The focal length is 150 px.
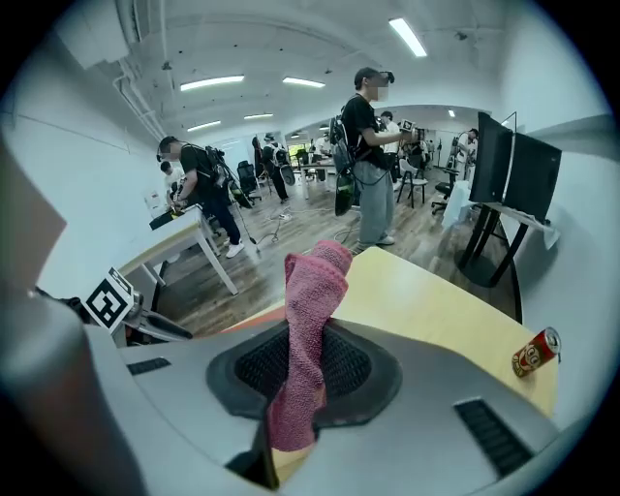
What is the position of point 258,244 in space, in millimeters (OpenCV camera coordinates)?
(-685, 27, 1942)

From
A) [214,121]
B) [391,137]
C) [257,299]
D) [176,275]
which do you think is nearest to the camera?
[391,137]

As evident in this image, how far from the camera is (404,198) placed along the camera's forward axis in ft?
8.37

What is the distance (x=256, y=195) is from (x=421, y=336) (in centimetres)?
445.0

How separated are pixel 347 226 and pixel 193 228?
176.3cm

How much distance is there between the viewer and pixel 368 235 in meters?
1.38

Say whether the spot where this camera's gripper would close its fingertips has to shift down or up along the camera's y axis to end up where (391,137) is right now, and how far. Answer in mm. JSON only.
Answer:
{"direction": "up", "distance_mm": 763}

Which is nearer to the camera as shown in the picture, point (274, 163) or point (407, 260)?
point (407, 260)

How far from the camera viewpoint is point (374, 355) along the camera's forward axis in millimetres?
60

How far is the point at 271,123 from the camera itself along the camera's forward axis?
472.4cm

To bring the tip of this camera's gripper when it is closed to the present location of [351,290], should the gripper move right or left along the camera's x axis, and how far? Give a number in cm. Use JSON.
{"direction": "right", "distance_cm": 11.1}

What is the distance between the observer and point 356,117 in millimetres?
797

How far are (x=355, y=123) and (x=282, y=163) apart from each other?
2394 mm

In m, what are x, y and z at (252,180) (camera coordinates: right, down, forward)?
(-1.500, -1.672, 3.624)

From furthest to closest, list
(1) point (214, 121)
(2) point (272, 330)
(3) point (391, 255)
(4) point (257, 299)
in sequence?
(1) point (214, 121) > (4) point (257, 299) > (3) point (391, 255) > (2) point (272, 330)

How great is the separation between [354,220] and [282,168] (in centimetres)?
192.1

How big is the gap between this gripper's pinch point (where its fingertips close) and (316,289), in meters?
0.03

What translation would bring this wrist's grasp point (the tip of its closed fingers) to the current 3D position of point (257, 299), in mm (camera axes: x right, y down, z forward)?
(-440, 451, 1091)

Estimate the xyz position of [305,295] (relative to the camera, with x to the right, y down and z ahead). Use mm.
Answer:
(-2, 34, 89)

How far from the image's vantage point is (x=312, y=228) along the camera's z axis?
6.840 feet

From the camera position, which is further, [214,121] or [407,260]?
[214,121]

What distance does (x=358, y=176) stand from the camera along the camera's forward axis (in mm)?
1068

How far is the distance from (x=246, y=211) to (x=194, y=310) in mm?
2505

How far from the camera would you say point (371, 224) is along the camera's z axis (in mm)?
1287

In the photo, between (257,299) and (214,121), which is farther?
(214,121)

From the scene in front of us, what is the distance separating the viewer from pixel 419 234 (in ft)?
5.11

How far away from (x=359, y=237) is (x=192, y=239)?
6.786 ft
